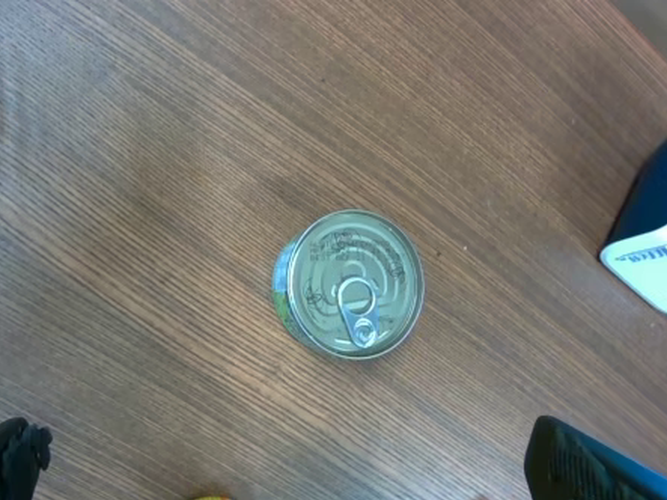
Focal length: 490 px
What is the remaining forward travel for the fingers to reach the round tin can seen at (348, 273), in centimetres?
~15.3 cm
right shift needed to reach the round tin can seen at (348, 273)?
yes
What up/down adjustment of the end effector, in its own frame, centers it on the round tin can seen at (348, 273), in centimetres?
3.8 cm down
